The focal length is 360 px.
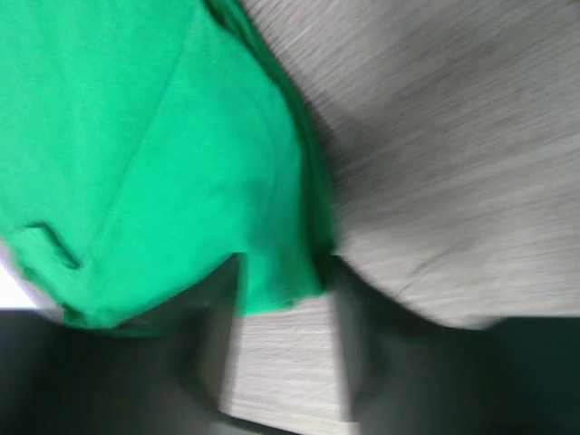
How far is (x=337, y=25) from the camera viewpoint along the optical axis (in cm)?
12.2

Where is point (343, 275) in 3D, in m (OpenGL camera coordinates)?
(0.016, -0.019, -0.113)

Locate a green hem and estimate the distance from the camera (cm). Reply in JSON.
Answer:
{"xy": [286, 167], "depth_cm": 15.8}

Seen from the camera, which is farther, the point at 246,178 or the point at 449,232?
the point at 246,178

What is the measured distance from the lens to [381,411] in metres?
0.069

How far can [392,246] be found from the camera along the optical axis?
157 mm

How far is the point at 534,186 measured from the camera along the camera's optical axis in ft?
0.374

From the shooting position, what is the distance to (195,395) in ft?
0.238

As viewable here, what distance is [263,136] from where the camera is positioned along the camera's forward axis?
0.517 ft

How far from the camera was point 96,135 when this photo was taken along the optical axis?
23.8 centimetres

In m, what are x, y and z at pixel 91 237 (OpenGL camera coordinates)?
(-0.195, -0.020, -0.342)

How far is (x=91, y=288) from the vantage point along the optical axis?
1.377 feet

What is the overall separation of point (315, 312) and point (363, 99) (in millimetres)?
129

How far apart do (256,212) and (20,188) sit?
0.354m

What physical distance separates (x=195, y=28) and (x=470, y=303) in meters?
0.164

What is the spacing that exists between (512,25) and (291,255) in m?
0.122

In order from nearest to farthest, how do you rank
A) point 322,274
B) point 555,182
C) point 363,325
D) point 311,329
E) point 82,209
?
1. point 363,325
2. point 555,182
3. point 322,274
4. point 311,329
5. point 82,209

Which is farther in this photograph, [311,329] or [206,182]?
[311,329]
